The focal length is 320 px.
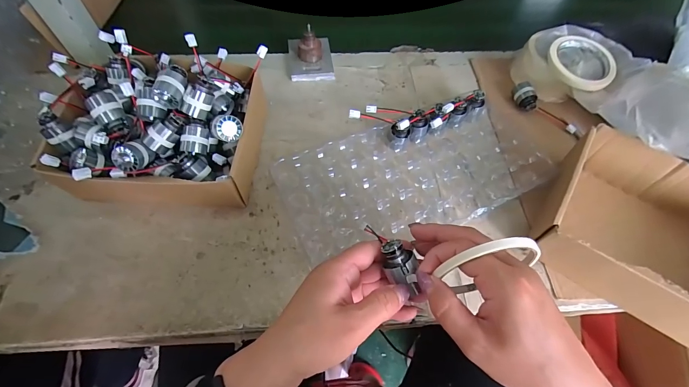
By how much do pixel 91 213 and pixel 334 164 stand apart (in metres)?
0.300

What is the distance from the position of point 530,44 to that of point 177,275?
595mm

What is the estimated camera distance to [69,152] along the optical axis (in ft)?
1.177

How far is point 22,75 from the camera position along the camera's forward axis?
18.34 inches

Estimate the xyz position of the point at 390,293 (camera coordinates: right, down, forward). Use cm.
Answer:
(3.4, 7.3, 23.4)

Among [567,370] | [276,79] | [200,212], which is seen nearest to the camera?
[567,370]

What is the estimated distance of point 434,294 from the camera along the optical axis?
8.95 inches

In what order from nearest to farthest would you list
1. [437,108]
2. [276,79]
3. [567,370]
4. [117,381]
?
[567,370] < [437,108] < [276,79] < [117,381]

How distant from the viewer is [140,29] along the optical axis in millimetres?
794

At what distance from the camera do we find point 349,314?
0.719ft

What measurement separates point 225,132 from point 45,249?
0.246 meters

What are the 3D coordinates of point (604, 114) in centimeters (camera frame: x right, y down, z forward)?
(33.5, -10.1, 41.3)

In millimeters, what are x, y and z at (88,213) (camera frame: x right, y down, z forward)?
(-307, 24, 384)

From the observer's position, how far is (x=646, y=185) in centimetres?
41.3

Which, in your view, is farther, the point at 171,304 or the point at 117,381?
the point at 117,381

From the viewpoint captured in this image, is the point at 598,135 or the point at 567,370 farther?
the point at 598,135

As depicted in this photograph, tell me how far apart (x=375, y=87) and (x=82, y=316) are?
1.568 ft

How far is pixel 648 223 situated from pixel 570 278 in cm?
15.0

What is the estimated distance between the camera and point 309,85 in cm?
51.5

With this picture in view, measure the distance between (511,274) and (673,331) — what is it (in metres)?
0.278

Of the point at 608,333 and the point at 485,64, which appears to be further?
the point at 608,333

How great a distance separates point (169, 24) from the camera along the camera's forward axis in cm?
86.1

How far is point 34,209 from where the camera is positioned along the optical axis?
1.260 feet
